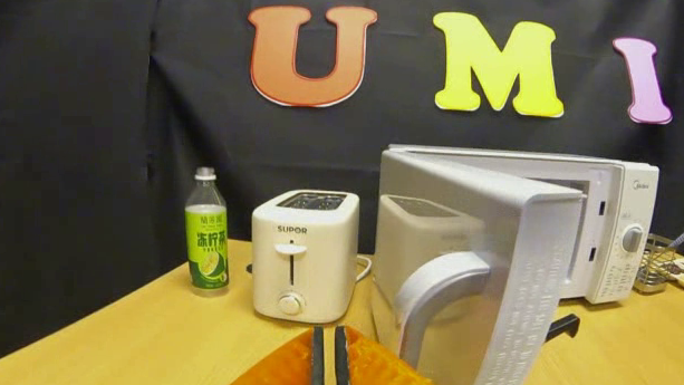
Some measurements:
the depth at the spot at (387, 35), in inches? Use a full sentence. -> Along the camera's viewing axis, the spot at (387, 35) is 30.1 inches out.
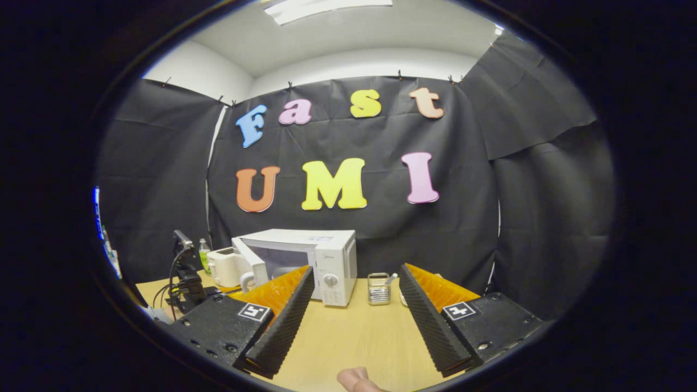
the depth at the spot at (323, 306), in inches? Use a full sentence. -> Along the camera's viewing axis, the spot at (323, 306) is 18.5 inches out.
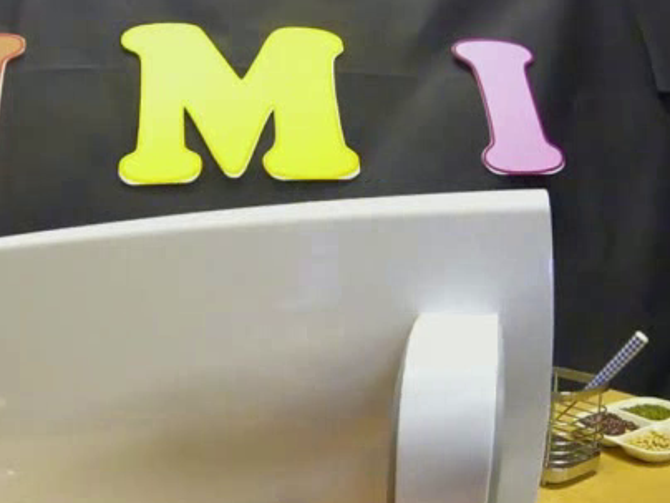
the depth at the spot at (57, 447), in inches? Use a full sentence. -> Along the camera's viewing axis, the spot at (57, 447) is 6.5 inches out.
